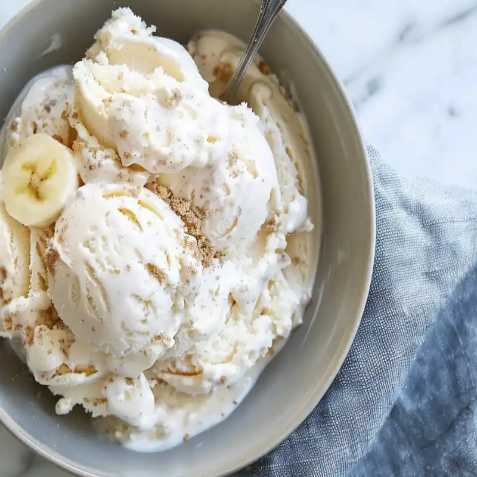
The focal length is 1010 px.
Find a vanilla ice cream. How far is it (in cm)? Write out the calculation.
Position in the image: (149, 230)
Edge pixels: (135, 448), (164, 40)
Apparent span = sqrt((164 - 135)^2 + (448 - 40)^2) = 409 px
True span: about 13.1 cm
Depth = focal length * true span / apparent span = 1010 * 13.1 / 409 = 32.3 cm
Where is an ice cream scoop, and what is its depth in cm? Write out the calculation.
Position in the image: (121, 272)
Edge pixels: (108, 186), (135, 375)
Apparent span = sqrt((135 - 108)^2 + (375 - 186)^2) = 191 px
True span: about 5.8 cm
Depth = focal length * true span / apparent span = 1010 * 5.8 / 191 = 30.7 cm
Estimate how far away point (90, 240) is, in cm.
30.6
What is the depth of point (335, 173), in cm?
34.2
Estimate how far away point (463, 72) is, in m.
0.374
